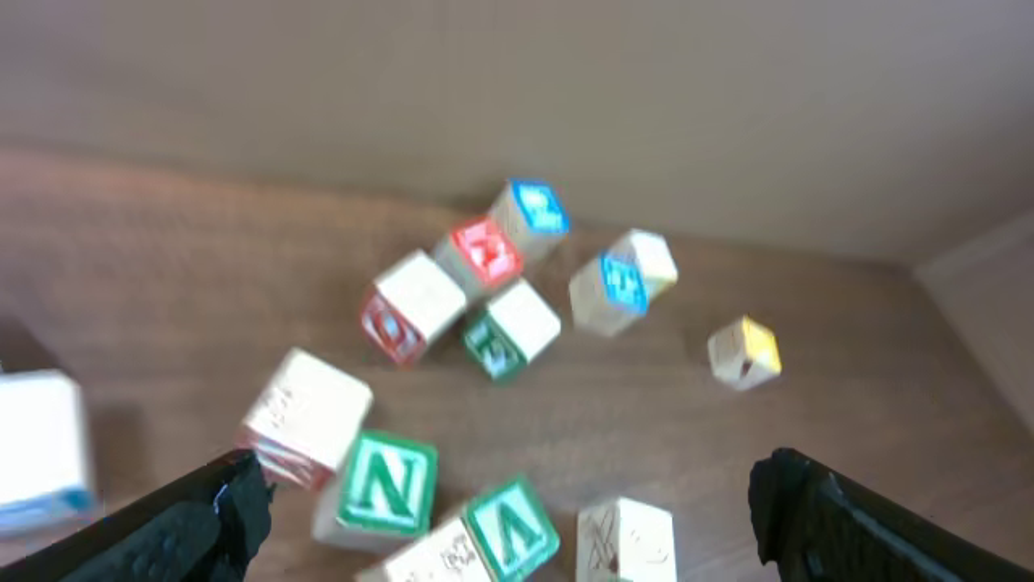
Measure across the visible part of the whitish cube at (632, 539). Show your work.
Physical span ≈ 4.1 cm
Edge pixels: (577, 539), (674, 539)
Span in pixels = 674 - 577 = 97 px
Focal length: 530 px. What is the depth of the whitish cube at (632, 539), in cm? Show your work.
Distance from the camera = focal length * physical span / span in pixels = 530 * 4.1 / 97 = 22.4 cm
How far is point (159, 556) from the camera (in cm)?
6.9
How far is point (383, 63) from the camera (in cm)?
21.3
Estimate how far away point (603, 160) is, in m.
0.31
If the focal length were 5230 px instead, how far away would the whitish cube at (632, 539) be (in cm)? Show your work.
Distance from the camera = focal length * physical span / span in pixels = 5230 * 4.1 / 97 = 221.1 cm
